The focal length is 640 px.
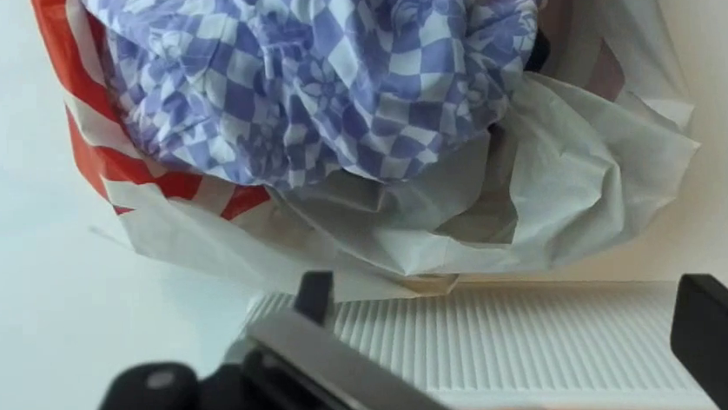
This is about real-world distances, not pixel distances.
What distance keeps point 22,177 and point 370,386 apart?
467 millimetres

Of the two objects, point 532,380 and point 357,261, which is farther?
point 357,261

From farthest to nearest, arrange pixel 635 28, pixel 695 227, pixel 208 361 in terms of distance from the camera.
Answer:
pixel 208 361, pixel 695 227, pixel 635 28

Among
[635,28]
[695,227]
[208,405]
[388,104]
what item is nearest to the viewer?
[208,405]

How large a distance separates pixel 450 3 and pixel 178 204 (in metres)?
0.182

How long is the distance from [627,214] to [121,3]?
0.939 feet

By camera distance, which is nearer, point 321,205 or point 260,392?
point 260,392

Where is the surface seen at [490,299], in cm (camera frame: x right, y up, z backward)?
(8.4, -6.2, -41.9)

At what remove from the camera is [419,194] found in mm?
390

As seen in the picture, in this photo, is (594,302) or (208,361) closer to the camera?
(594,302)

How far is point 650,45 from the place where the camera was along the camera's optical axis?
1.242 feet

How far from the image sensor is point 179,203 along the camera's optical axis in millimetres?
358

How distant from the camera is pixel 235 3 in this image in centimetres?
28.5

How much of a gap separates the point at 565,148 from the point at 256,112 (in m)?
0.158

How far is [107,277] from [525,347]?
31.4cm

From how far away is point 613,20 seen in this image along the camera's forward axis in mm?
389

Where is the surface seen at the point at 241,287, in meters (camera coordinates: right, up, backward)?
(-0.090, -0.061, -0.473)

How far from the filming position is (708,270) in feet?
1.421

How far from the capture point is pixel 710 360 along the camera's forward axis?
0.127m

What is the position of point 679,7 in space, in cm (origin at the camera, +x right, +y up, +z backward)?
(20.7, 13.0, -41.2)

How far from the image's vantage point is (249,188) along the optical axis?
39.4cm

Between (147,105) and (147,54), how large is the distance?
0.085 ft

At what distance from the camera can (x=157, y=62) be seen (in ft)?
1.028
